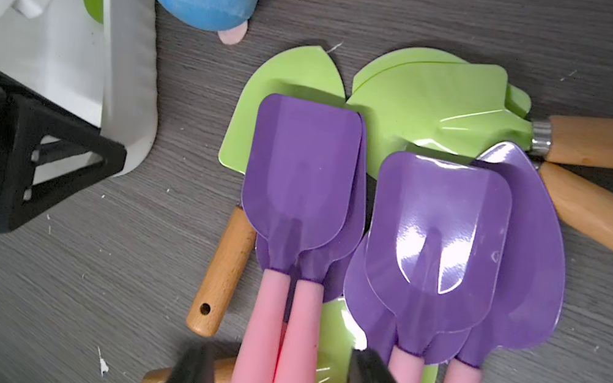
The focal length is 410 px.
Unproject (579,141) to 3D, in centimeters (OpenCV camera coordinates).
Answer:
(13.2, -2.4, 20.5)

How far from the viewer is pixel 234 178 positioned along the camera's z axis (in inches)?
11.91

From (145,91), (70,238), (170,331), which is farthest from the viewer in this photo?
(70,238)

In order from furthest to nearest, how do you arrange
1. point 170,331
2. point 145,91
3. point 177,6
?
point 170,331 → point 145,91 → point 177,6

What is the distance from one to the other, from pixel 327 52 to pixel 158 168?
16.1 cm

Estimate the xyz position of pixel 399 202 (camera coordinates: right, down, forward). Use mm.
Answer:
(51, 5, 235)

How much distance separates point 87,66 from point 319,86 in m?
0.23

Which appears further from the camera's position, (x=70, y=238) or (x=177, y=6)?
(x=70, y=238)

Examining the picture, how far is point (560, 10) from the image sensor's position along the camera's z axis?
22.6cm

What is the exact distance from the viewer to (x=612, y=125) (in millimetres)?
203

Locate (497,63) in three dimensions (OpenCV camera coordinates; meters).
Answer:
(0.111, -0.070, 0.238)

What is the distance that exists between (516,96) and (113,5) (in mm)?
254

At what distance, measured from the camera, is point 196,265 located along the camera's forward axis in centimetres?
31.4

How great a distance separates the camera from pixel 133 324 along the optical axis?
1.106ft

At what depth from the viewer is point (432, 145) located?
0.776ft

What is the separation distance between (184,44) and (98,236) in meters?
0.17

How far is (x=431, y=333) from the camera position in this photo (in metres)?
0.24

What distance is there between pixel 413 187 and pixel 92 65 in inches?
11.72

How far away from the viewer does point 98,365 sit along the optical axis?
351mm

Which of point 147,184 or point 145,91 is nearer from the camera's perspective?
point 145,91

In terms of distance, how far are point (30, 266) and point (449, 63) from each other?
15.49 inches

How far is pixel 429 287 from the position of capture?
234 millimetres

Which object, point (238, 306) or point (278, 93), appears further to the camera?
point (238, 306)
